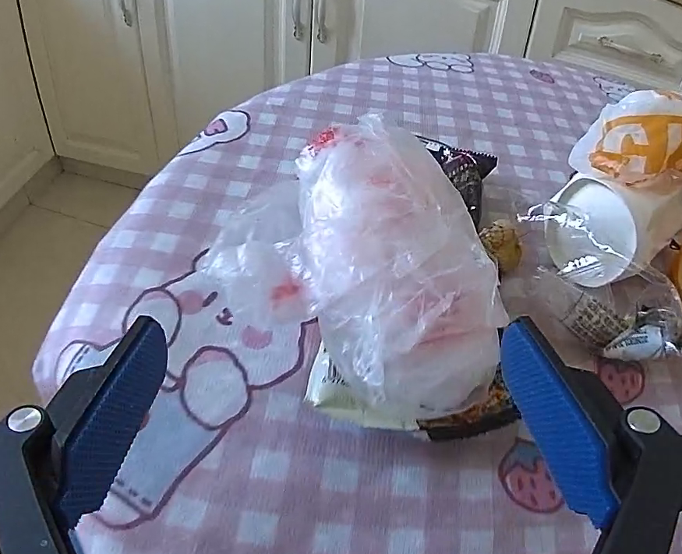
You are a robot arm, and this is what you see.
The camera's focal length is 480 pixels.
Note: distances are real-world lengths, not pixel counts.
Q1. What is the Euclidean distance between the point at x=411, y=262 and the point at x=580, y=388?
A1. ~7.5 centimetres

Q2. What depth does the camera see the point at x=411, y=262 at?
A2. ~15.3 centimetres

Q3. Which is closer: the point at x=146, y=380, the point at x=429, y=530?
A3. the point at x=146, y=380

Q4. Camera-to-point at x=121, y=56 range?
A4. ~96.1 centimetres

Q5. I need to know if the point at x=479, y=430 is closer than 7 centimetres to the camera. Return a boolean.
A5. false

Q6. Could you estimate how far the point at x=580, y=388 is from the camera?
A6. ~8.8 centimetres

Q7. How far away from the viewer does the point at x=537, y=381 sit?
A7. ~10.0 centimetres

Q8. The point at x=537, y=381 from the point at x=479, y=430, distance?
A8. ~6.5 centimetres

